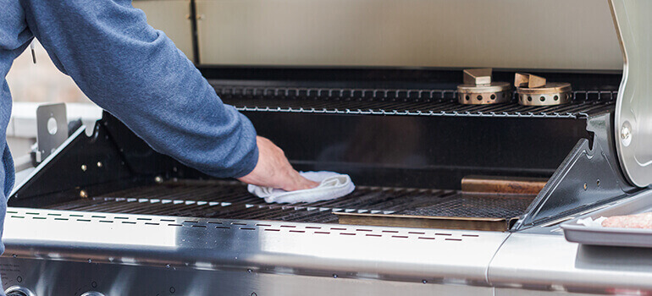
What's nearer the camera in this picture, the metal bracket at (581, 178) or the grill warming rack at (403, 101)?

metal bracket

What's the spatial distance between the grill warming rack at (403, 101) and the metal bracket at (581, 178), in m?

0.45

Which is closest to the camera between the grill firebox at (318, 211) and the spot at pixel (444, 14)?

grill firebox at (318, 211)

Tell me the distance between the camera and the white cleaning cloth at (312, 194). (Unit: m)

2.11

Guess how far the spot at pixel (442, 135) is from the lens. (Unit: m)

2.25

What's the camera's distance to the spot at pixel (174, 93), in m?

1.79

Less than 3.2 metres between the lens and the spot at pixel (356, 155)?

Yes.

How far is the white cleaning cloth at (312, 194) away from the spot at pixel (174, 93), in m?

0.42

